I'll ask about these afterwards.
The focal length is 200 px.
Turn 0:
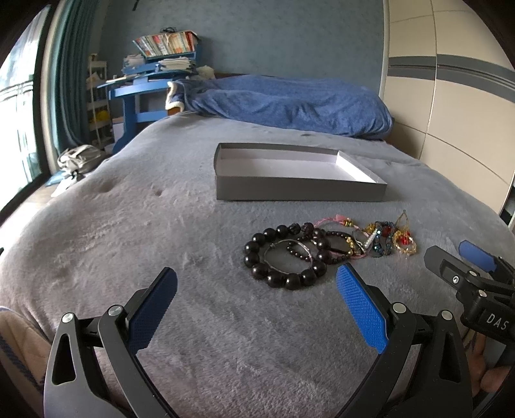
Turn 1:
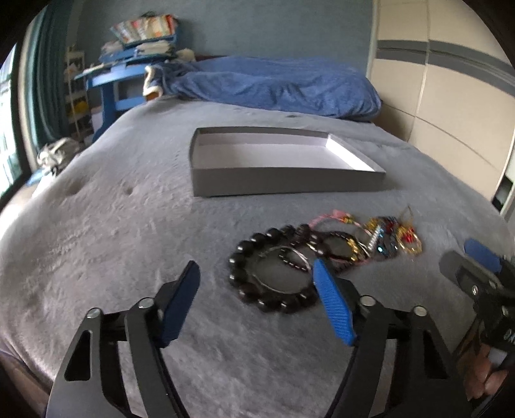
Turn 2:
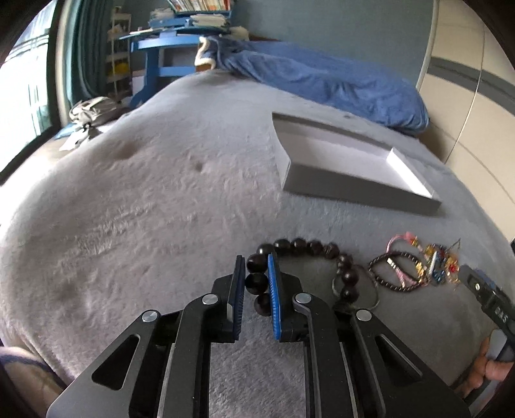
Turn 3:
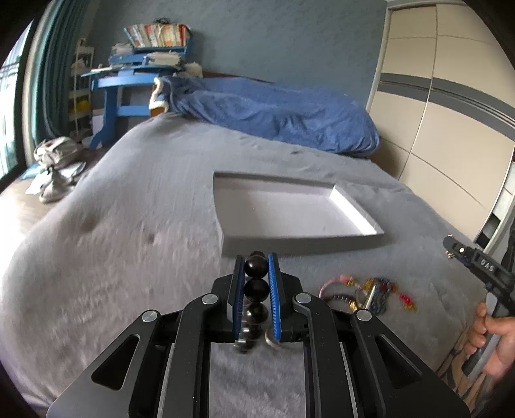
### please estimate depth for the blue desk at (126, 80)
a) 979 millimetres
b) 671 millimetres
a

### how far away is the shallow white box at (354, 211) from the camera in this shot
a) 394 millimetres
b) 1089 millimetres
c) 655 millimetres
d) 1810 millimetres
a

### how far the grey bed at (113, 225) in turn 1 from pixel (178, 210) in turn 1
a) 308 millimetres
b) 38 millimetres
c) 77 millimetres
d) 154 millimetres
c

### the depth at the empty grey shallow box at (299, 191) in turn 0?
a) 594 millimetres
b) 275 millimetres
b

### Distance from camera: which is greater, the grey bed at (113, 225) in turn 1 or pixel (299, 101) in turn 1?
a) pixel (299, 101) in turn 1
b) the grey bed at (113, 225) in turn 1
a

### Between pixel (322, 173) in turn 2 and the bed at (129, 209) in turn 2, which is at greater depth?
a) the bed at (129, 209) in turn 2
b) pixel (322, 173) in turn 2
b

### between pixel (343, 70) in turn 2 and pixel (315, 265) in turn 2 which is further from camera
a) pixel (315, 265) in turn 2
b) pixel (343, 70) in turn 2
b

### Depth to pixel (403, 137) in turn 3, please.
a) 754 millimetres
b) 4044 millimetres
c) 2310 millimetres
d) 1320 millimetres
d

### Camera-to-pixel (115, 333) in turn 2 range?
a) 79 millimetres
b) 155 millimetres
a

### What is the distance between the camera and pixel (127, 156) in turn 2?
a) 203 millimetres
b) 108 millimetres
a

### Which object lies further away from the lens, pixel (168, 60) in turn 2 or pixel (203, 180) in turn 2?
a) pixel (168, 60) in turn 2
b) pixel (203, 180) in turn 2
a

